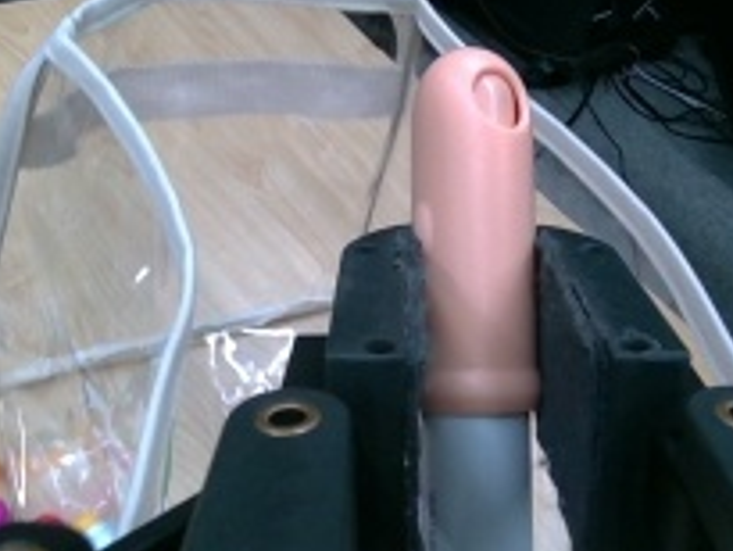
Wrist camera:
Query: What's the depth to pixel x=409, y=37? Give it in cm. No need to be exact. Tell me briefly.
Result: 32 centimeters or so.
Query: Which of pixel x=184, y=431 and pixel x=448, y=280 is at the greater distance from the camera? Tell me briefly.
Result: That's pixel x=184, y=431.
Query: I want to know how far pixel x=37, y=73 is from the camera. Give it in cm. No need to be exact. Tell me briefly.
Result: I'd estimate 26 centimeters.
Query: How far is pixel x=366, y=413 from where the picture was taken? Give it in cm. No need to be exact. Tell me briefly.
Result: The camera is 7 centimeters from pixel x=366, y=413.
